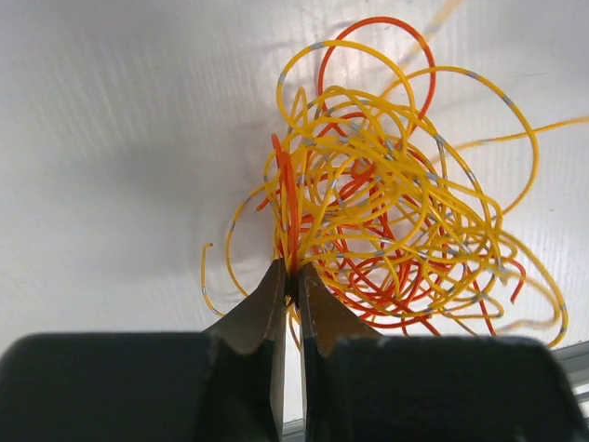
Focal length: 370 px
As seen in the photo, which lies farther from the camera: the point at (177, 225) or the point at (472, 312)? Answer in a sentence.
Looking at the point at (177, 225) and the point at (472, 312), the one further back is the point at (472, 312).
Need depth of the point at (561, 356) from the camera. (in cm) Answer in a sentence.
The range from the camera to the point at (561, 356) is 23.5 cm.
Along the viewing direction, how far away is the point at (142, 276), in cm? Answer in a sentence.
The distance from the camera to the point at (142, 276) is 16.2 cm.
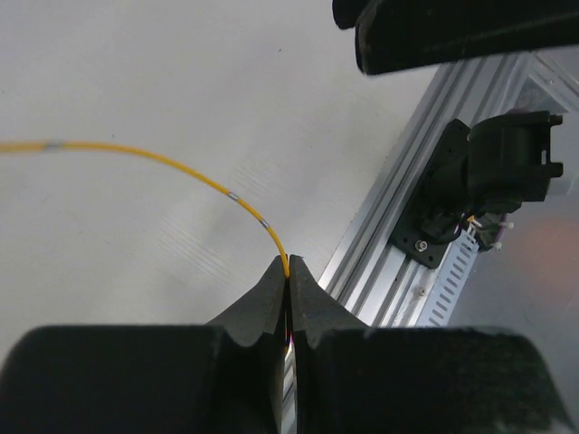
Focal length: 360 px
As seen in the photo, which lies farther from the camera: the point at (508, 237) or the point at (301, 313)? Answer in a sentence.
Looking at the point at (508, 237) and the point at (301, 313), the one further back is the point at (508, 237).
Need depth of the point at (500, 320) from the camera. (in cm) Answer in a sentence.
The range from the camera to the point at (500, 320) is 45.6 cm.
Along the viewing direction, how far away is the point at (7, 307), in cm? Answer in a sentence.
The distance from the camera to the point at (7, 307) is 30.4 cm.
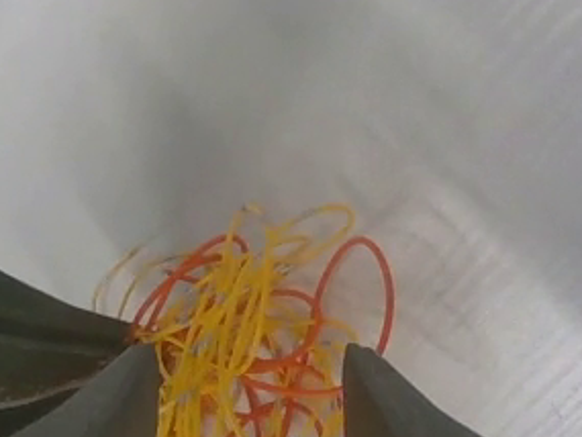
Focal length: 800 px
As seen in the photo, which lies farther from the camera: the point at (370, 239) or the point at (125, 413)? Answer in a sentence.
Looking at the point at (370, 239) and the point at (125, 413), the one further back is the point at (370, 239).
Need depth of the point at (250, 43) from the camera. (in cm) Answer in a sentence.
The range from the camera to the point at (250, 43) is 23.6 cm.
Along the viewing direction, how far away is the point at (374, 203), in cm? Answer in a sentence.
The distance from the camera to the point at (374, 203) is 21.5 cm.
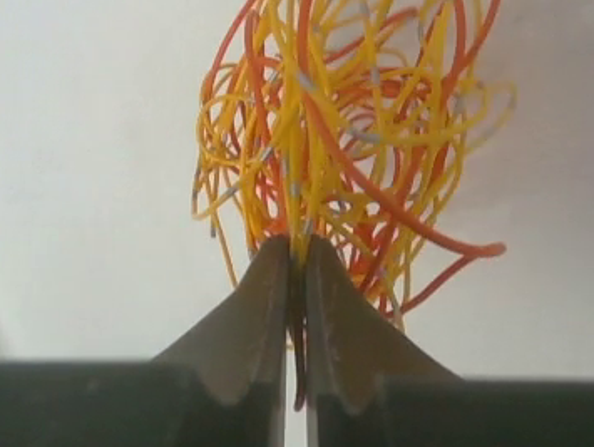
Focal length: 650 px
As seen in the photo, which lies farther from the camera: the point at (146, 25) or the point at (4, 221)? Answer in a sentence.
Looking at the point at (146, 25) and the point at (4, 221), the one further back is the point at (4, 221).
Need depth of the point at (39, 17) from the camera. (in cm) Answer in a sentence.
The range from the camera to the point at (39, 17) is 38.1 cm.
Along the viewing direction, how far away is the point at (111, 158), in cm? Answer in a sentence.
The distance from the camera to the point at (111, 158) is 37.1 cm.
